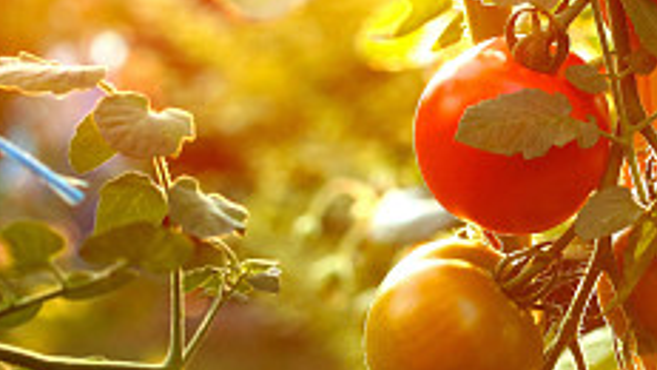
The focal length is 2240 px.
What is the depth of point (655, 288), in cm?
82.5
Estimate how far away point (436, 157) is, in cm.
82.4
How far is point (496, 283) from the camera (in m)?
0.827
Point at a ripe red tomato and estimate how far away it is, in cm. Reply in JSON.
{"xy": [499, 172], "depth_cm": 80.7}
